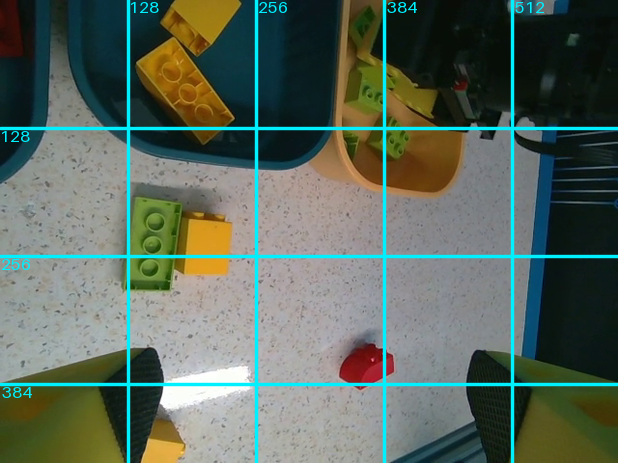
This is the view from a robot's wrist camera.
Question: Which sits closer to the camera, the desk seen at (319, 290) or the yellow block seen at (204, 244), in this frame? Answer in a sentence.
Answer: The yellow block is in front.

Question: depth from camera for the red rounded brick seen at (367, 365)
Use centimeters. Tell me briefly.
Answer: About 36.5 centimeters.

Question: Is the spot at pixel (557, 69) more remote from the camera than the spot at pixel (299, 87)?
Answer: no

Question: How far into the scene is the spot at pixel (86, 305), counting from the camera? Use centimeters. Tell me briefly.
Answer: 24.8 centimeters, roughly.

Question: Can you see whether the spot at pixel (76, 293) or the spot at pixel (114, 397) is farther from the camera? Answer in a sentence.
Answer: The spot at pixel (76, 293) lies farther out.

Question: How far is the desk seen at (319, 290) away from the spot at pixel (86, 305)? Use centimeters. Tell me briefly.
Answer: Looks like 19.3 centimeters.

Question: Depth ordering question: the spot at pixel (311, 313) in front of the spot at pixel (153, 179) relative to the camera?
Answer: no

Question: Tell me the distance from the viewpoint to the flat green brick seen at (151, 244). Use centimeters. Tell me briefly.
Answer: Depth: 25.9 centimeters.

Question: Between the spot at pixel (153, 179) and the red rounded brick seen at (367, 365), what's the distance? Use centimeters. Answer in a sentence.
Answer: My estimate is 25.7 centimeters.

